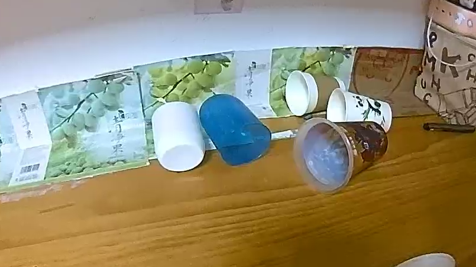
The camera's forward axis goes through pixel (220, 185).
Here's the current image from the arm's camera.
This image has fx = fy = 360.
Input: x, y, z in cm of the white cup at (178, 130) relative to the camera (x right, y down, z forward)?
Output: (-5.8, -7.0, 45.7)
